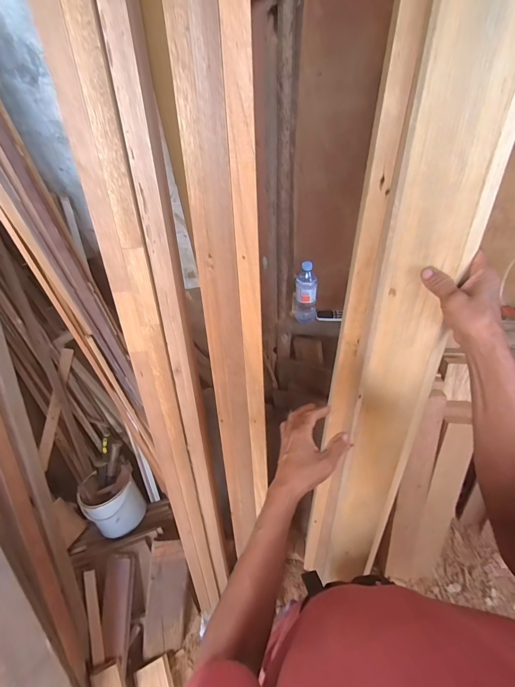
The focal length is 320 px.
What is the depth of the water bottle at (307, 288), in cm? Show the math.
Endpoints: (308, 260), (304, 322)
Actual size ≈ 21.5 cm
Size in the image = √((308 - 304)² + (322 - 260)²) = 62 px
Depth = focal length × actual size / size in the image = 320 × 21.5 / 62 = 111.0 cm
